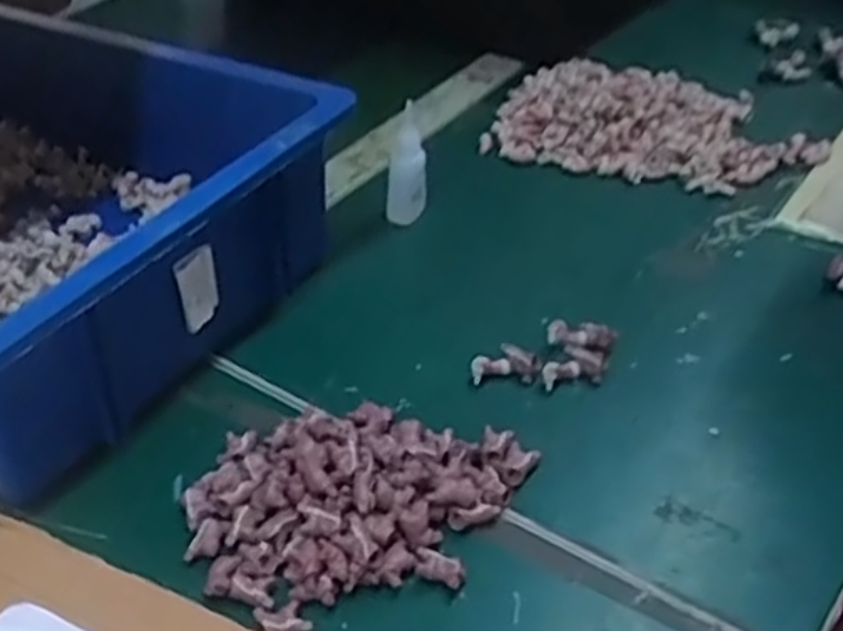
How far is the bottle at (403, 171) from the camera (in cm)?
67.5
